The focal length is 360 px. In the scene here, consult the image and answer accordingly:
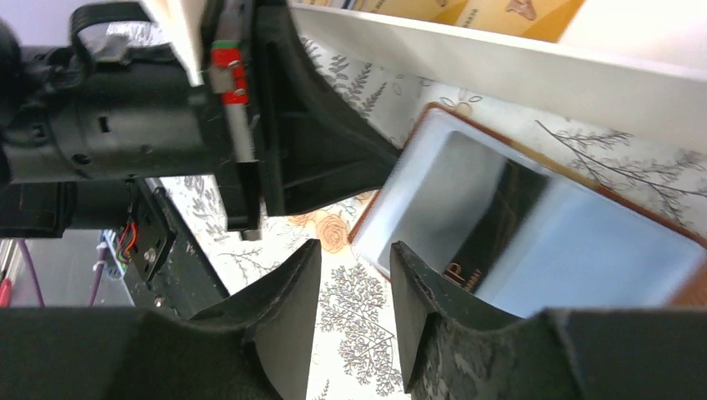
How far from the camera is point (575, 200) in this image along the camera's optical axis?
0.167 m

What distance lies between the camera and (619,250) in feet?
0.517

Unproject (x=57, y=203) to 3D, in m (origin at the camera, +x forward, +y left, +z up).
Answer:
(0.341, 0.286, 0.000)

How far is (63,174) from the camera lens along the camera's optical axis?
14.7 cm

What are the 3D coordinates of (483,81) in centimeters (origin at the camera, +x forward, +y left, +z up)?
(17.3, -6.1, 5.9)

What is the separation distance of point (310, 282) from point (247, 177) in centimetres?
6.6

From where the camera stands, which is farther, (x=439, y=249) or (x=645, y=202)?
(x=439, y=249)

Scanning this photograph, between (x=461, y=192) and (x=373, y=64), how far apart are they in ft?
0.371

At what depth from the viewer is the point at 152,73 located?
0.450ft

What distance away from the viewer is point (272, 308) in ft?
0.253

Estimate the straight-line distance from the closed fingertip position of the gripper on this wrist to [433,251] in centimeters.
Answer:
6.7

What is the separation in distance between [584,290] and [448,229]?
0.068m

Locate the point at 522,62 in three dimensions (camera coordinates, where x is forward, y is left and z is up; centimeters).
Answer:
(12.8, -5.9, 5.1)

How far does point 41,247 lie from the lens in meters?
0.610

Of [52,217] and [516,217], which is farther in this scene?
[52,217]

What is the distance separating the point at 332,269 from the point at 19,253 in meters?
0.753

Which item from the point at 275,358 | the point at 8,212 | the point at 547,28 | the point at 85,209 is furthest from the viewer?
the point at 85,209

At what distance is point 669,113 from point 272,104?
0.139 metres

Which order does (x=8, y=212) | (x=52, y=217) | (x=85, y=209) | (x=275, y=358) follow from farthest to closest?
(x=85, y=209)
(x=52, y=217)
(x=8, y=212)
(x=275, y=358)

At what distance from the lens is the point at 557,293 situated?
0.553 ft

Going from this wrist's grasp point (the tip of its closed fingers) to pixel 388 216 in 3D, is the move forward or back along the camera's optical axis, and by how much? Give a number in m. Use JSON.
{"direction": "forward", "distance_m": 0.062}

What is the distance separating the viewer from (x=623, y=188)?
16.2cm

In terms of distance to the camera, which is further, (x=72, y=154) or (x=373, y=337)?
(x=373, y=337)

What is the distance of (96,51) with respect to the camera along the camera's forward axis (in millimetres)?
140

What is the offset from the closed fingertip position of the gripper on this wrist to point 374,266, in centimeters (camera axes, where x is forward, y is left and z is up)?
(7.7, -1.2, -2.1)

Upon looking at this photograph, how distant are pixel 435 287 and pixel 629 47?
155 millimetres

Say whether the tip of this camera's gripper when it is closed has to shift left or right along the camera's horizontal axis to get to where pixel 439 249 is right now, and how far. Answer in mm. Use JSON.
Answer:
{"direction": "right", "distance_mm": 46}
